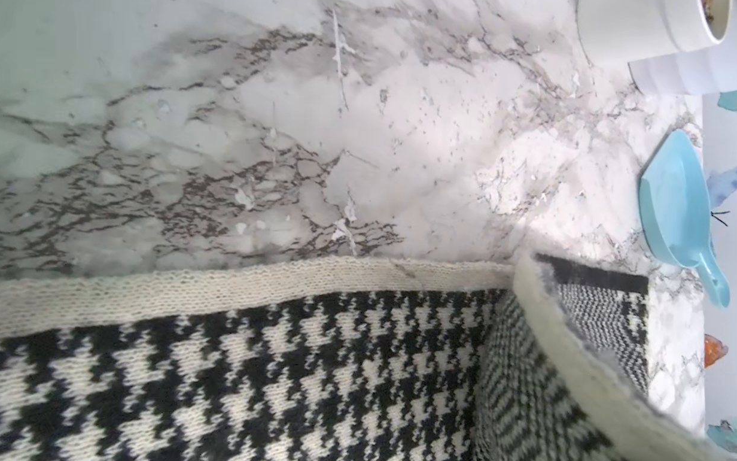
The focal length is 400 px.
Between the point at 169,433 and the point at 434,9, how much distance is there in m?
0.253

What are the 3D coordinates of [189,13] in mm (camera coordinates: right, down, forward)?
(-72, -82, 173)

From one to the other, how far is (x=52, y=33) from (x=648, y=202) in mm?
489

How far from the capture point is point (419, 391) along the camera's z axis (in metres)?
0.232

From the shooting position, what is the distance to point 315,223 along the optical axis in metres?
0.203

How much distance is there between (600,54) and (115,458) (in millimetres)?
431

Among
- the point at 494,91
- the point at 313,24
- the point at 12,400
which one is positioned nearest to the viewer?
the point at 12,400

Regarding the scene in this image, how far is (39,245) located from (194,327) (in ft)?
0.186

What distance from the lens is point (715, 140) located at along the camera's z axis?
1.967 feet

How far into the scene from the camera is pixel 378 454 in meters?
0.213

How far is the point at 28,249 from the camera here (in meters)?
0.140

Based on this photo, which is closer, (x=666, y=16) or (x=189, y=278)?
(x=189, y=278)

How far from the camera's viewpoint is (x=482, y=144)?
10.92 inches

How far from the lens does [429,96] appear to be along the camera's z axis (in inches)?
9.84

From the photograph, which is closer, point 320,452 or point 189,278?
point 189,278

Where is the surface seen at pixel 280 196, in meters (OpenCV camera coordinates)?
(-0.041, -0.014, 0.192)

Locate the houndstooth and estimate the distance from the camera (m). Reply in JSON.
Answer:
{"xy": [242, 393], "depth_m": 0.175}

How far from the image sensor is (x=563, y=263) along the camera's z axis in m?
0.316
